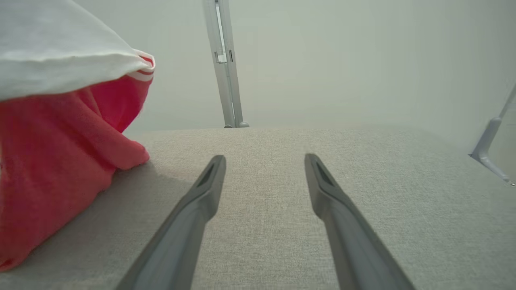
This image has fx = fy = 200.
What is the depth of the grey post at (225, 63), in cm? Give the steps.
Physical size ≈ 7.0 cm
Endpoints: (213, 65), (235, 62)
Size in the image = sqrt((235 - 213)^2 + (65 - 62)^2) = 22 px
Distance = focal length * physical size / size in the image = 200 * 7.0 / 22 = 63.6 cm
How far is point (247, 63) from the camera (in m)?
0.620
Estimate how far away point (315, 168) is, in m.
0.098
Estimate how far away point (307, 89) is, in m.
0.655
